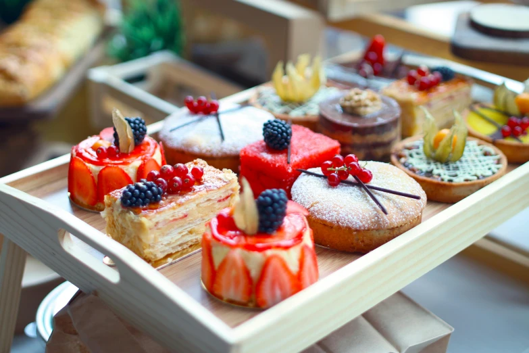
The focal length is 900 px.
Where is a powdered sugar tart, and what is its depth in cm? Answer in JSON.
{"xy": [358, 209], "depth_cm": 56.8}
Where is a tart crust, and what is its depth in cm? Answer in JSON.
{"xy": [445, 186], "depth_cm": 62.4}
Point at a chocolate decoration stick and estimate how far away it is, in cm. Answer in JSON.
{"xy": [367, 185], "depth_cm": 58.6}
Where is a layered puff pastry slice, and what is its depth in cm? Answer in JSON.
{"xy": [170, 216], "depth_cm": 55.2}
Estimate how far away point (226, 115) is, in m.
0.69
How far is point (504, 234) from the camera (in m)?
0.78
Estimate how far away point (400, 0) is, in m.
0.91
